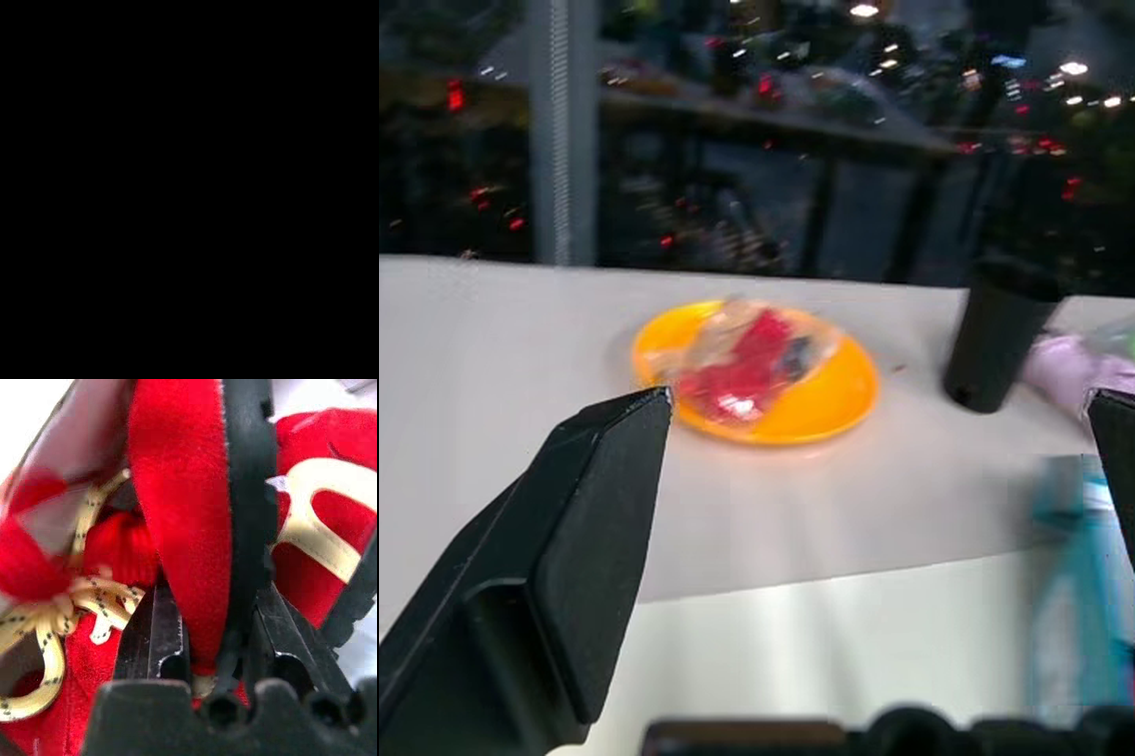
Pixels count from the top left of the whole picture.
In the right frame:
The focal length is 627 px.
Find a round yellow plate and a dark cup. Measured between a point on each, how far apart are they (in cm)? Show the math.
Round yellow plate: pixel (832, 403), depth ~ 44.6 cm
Dark cup: pixel (998, 339), depth ~ 45.6 cm
Offset across the image ~ 13.0 cm
Depth offset = 45.6 - 44.6 = 1.0 cm
Total distance = sqrt(offset across the image**2 + depth offset**2) = sqrt(13.0**2 + 1.0**2) = 13.0 cm
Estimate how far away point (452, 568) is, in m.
0.061
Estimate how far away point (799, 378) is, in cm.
43.9
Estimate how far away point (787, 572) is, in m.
0.325
